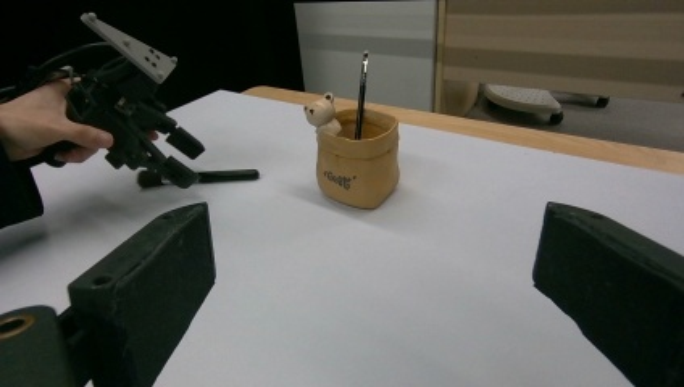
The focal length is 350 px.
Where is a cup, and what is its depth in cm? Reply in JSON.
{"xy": [358, 162], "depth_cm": 31.2}
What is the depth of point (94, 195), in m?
0.416
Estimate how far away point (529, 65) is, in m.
1.315
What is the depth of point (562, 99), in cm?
196.7
